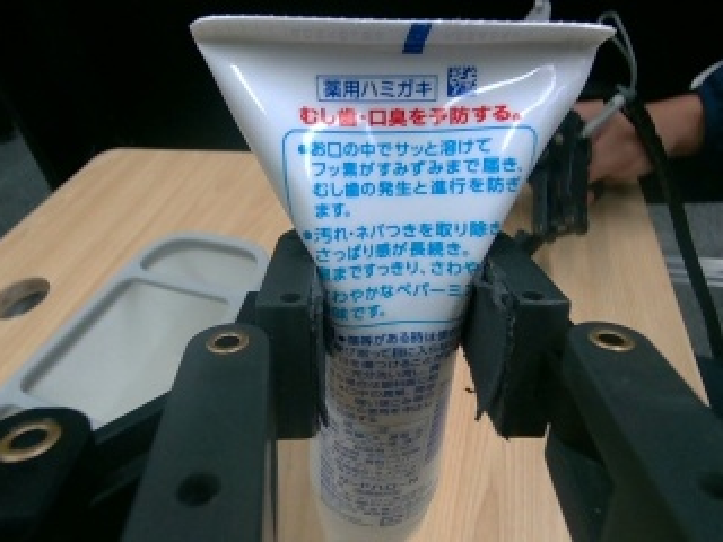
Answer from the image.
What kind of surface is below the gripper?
A light wooden tabletop
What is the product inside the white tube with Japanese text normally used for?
Cleaning teeth
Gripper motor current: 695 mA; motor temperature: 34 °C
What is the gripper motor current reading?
The gripper motor current is 695 mA.
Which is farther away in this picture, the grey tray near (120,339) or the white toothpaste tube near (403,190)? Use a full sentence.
When the grey tray near (120,339) and the white toothpaste tube near (403,190) are compared by camera distance, the farther is the grey tray.
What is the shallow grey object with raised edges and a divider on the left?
It is a grey tray with compartments.
